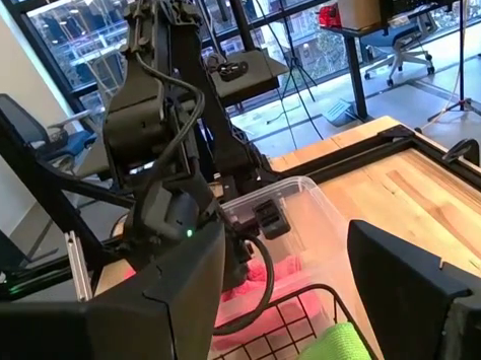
> In your own frame, how far and which ways do you need to move to touch the green towel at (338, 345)?
Options: 54 mm left; 171 mm down; 112 mm forward | 54 mm right; 171 mm up; 112 mm forward | 54 mm left; 171 mm up; 112 mm forward | 54 mm right; 171 mm down; 112 mm forward
54 mm right; 171 mm down; 112 mm forward
